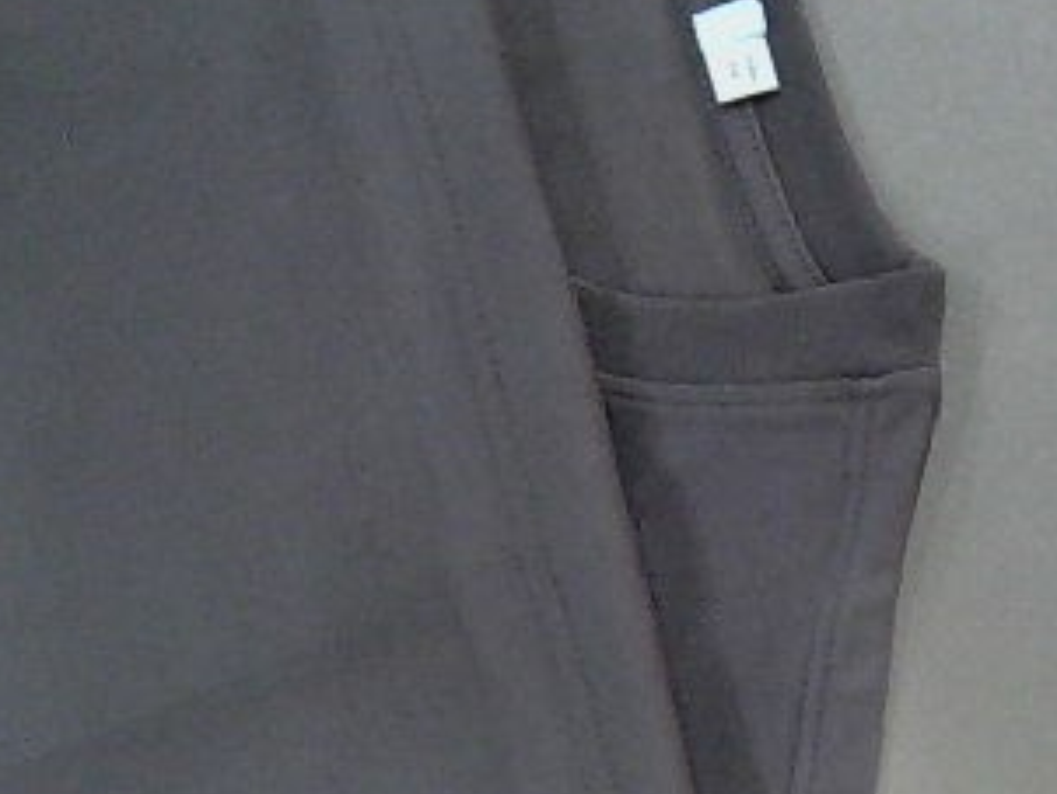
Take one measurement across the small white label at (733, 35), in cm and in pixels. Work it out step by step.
Actual span ≈ 1.9 cm
Edge pixels: (724, 2), (750, 96)
Span in pixels = √((750 − 724)² + (96 − 2)²) = 98 px
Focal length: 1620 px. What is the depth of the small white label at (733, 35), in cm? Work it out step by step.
Distance = focal length × actual span ÷ span in pixels = 1620 × 1.9 ÷ 98 = 31.4 cm
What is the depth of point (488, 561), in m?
0.31
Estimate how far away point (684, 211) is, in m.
0.31
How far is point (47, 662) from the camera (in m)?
0.34
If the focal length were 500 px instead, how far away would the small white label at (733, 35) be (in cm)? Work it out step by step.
Distance = focal length × actual span ÷ span in pixels = 500 × 1.9 ÷ 98 = 9.7 cm
